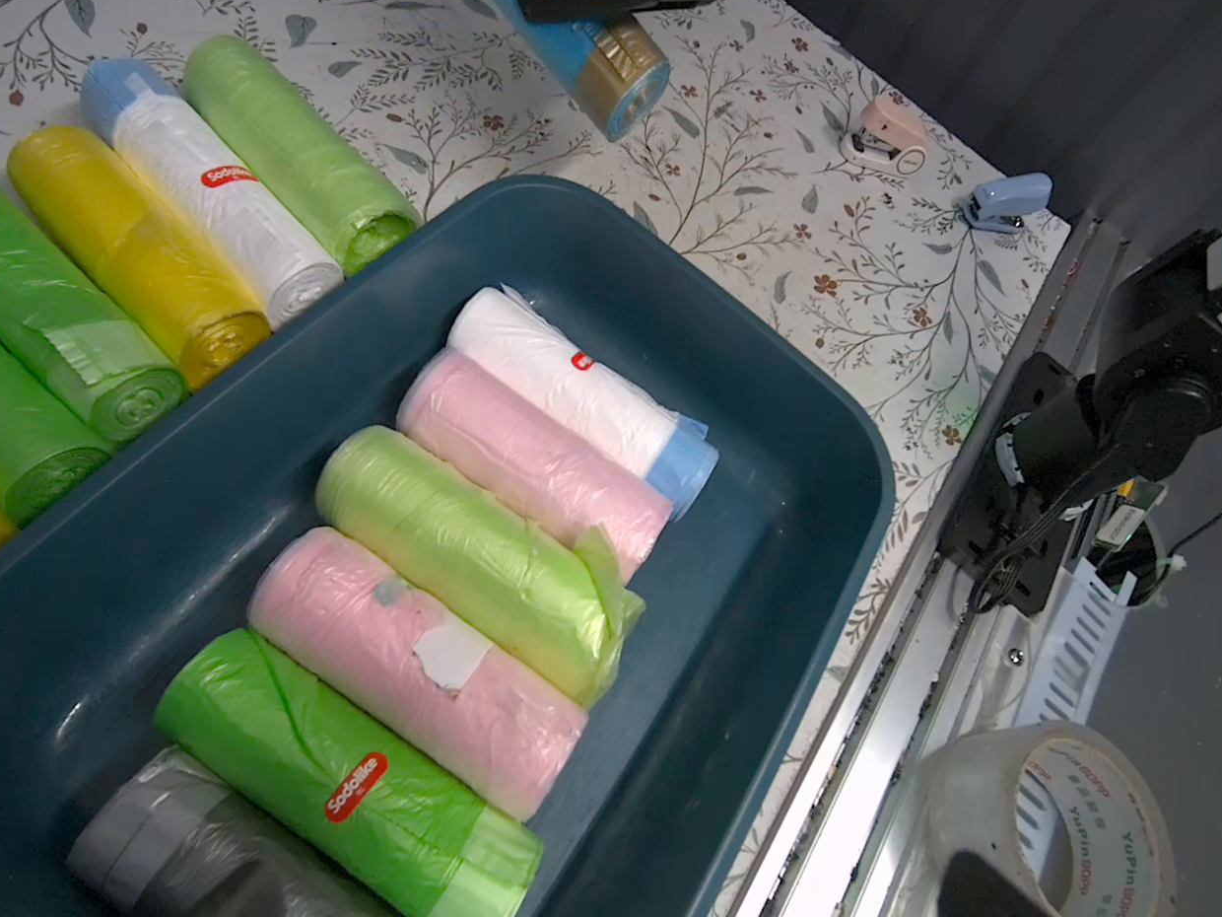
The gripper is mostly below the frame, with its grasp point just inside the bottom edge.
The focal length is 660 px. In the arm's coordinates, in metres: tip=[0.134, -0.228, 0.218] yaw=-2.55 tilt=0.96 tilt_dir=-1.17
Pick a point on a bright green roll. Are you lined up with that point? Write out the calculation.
Bright green roll: pixel (340, 196)
Going straight down, the gripper lands at: (490, 874)
Offset right in the picture ≈ -0.097 m
Offset up in the picture ≈ 0.283 m
Picture right, in the arm's axes = (cos(yaw), sin(yaw)) = (cos(-2.55), sin(-2.55)) = (-0.830, -0.558)
Picture up, in the arm's axes = (-sin(yaw), cos(yaw)) = (0.558, -0.830)
Move = offset right · picture right + offset up · picture up = -0.097 · (-0.830, -0.558) + 0.283 · (0.558, -0.830) = (0.238, -0.181) m
New position = tip + move = (0.134, -0.228) + (0.238, -0.181) = (0.372, -0.409) m
Distance to move = √(0.238² + (-0.181)²) = 0.299 m
Lined up (within 0.02 m)? 0.299 ≥ 0.02, so no
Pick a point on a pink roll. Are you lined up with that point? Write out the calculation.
Pink roll: pixel (464, 413)
Going straight down, the gripper lands at: (490, 874)
Offset right in the picture ≈ -0.025 m
Offset up in the picture ≈ 0.175 m
Picture right, in the arm's axes = (cos(yaw), sin(yaw)) = (cos(-2.55), sin(-2.55)) = (-0.830, -0.558)
Picture up, in the arm's axes = (-sin(yaw), cos(yaw)) = (0.558, -0.830)
Move = offset right · picture right + offset up · picture up = -0.025 · (-0.830, -0.558) + 0.175 · (0.558, -0.830) = (0.118, -0.131) m
New position = tip + move = (0.134, -0.228) + (0.118, -0.131) = (0.252, -0.359) m
Distance to move = √(0.118² + (-0.131)²) = 0.176 m
Lined up (within 0.02 m)? 0.176 ≥ 0.02, so no
